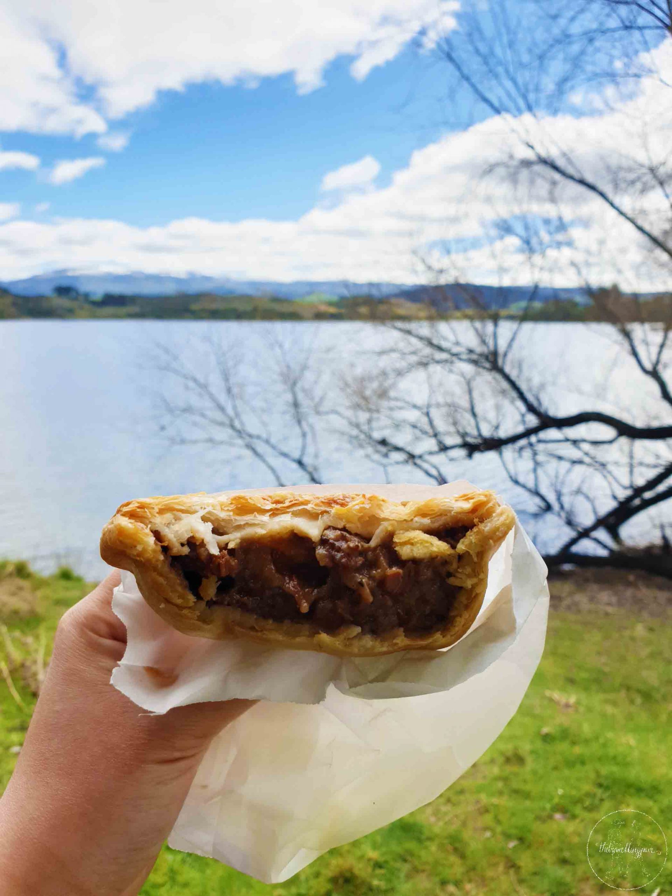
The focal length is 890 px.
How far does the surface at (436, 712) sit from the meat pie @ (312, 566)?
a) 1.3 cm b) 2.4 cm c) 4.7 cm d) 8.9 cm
d)

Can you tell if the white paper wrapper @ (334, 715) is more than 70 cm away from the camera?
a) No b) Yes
a)

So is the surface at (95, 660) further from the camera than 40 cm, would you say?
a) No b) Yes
a)

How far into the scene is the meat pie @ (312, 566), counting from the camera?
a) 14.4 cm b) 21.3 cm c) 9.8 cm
b)

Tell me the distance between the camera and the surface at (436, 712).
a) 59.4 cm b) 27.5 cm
b)

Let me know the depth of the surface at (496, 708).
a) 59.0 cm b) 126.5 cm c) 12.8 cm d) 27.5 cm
d)

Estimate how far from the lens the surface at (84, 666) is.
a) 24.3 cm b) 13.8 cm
a)

